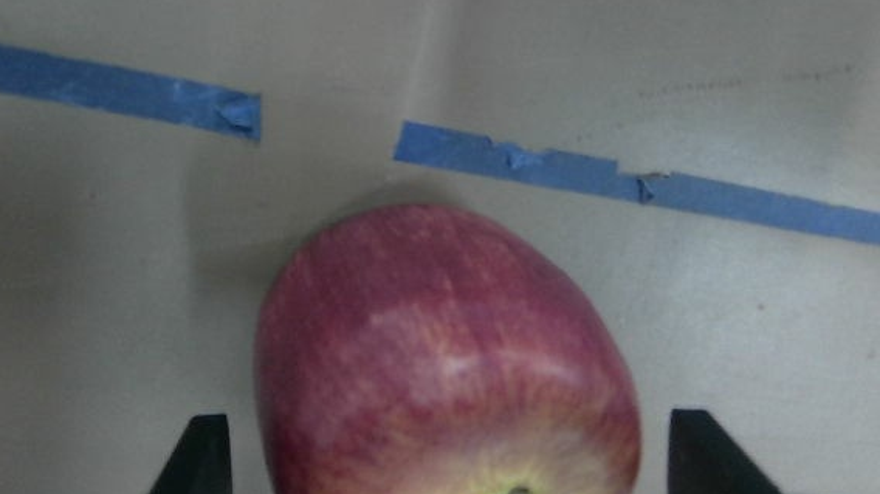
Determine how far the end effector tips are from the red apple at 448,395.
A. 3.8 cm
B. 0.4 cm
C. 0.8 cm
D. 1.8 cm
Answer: A
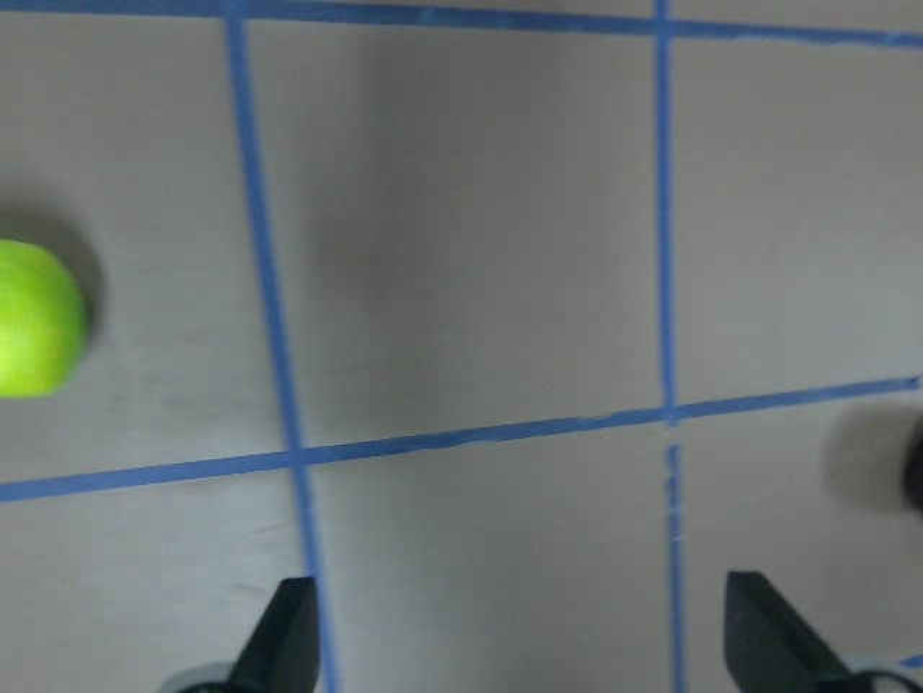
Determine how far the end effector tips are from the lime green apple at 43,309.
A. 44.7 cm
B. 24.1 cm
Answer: B
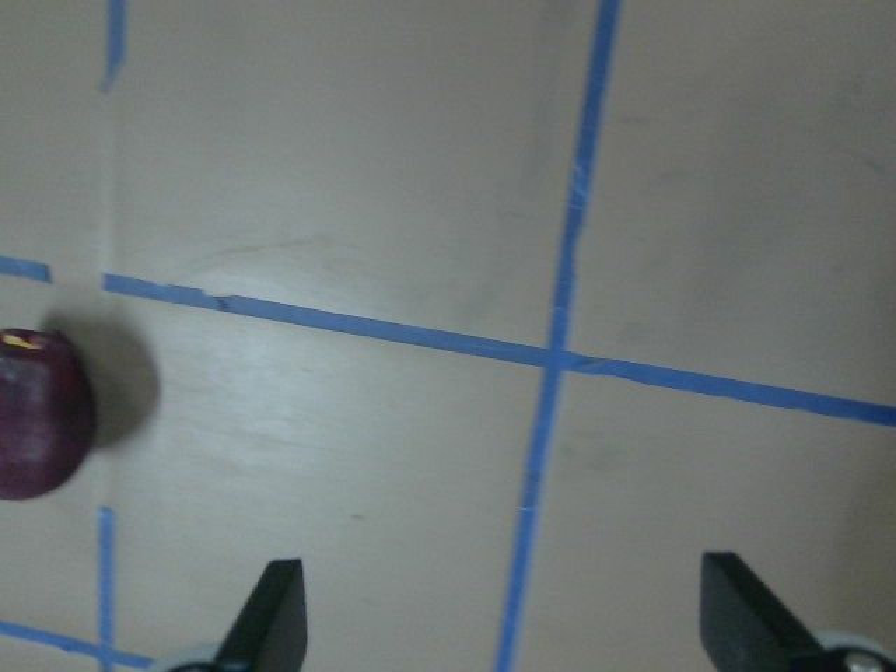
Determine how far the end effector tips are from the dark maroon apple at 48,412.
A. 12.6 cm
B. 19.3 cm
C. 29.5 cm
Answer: C
